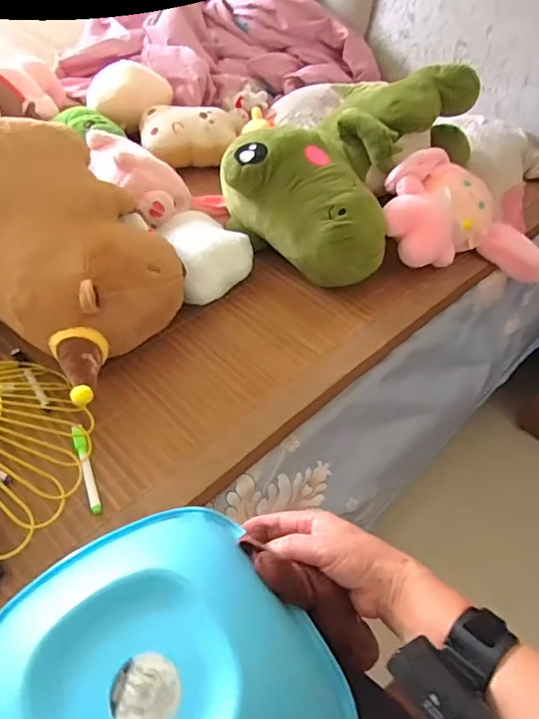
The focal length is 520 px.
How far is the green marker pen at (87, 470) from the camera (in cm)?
56.3
